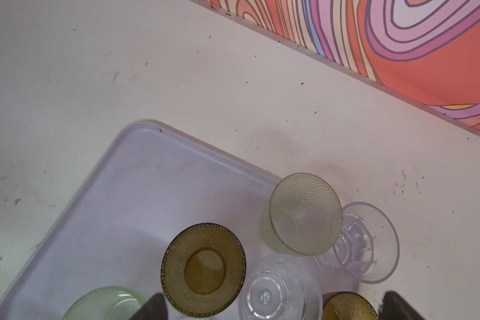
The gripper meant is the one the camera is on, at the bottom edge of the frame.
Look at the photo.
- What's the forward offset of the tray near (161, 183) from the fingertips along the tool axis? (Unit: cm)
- 23.8 centimetres
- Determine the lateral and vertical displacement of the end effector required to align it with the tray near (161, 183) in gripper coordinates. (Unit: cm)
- left by 15.5 centimetres, then down by 9.6 centimetres
